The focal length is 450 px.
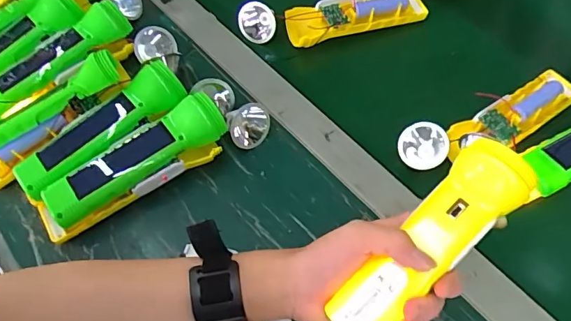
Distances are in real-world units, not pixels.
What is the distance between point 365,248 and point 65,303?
8.28 inches

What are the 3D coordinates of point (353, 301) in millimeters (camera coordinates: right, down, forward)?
(45, 93, 296)

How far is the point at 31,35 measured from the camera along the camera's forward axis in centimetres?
44.5

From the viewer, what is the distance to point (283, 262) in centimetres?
31.6

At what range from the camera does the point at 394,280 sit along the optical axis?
0.969 feet

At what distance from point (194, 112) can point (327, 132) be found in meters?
0.13

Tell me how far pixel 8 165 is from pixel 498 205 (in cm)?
41.0

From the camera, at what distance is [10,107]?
418mm

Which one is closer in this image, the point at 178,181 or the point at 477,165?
the point at 477,165

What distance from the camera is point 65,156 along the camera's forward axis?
15.18 inches

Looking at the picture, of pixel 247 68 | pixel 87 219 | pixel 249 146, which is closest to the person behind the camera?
pixel 87 219

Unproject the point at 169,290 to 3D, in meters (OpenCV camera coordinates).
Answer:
(-0.081, 0.091, 0.313)

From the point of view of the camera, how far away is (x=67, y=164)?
1.247 ft

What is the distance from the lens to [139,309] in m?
0.31

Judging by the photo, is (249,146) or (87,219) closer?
(87,219)

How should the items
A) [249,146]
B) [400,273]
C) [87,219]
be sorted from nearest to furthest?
[400,273] < [87,219] < [249,146]

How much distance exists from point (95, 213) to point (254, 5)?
0.877 feet

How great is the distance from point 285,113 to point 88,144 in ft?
0.61

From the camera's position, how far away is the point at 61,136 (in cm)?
40.5

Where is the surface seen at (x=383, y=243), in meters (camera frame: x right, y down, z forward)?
(0.063, 0.054, 0.287)

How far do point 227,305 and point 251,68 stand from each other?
0.27 meters

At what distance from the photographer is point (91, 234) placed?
392 millimetres
